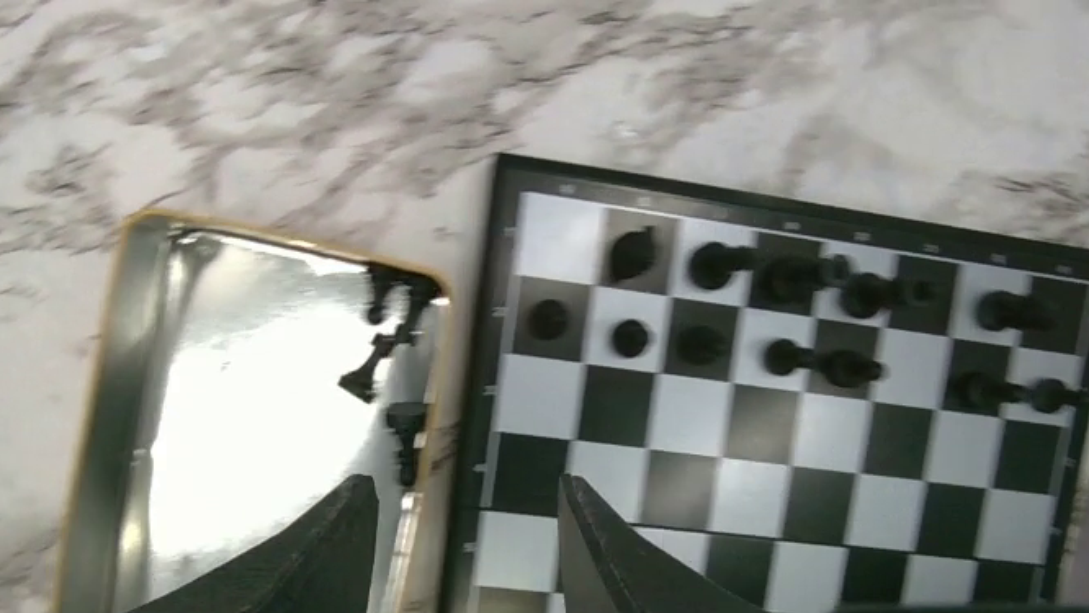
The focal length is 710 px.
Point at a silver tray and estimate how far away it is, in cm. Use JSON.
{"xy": [226, 425], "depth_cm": 29.1}
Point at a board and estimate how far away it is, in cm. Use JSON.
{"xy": [838, 491], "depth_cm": 30.3}
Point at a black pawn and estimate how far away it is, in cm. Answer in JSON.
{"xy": [630, 334], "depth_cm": 28.5}
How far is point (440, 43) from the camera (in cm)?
28.8
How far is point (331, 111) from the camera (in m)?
0.29
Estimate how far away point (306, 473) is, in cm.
29.6
